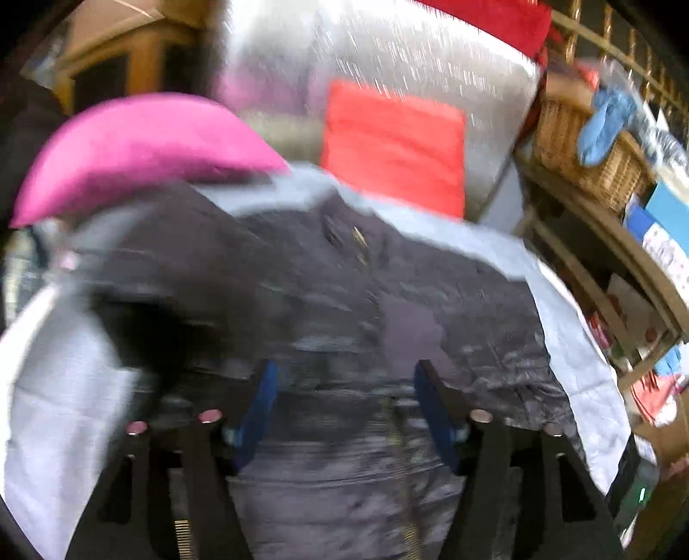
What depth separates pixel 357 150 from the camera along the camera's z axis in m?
0.59

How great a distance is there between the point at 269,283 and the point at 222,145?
0.22 m

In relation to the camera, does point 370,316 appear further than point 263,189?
No

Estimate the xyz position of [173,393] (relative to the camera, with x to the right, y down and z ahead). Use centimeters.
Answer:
(-13.8, 8.1, 17.5)

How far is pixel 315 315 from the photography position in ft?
0.80

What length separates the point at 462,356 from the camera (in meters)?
0.26

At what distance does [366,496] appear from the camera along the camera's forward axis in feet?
0.52

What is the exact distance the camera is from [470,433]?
6.6 cm

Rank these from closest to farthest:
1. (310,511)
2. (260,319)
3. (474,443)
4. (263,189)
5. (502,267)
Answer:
(474,443) < (310,511) < (260,319) < (263,189) < (502,267)

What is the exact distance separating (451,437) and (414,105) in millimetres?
814

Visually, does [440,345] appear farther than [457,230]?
No

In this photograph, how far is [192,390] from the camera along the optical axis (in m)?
0.18

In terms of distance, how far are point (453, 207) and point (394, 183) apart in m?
0.19

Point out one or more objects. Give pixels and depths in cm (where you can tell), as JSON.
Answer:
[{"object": "wicker basket", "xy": [560, 136]}, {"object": "jacket", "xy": [344, 292], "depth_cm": 28.0}]

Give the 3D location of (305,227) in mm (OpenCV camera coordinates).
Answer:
(-52, -94, 361)

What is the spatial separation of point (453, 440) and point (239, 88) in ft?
2.93

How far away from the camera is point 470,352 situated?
0.883 ft

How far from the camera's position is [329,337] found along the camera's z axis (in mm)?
234
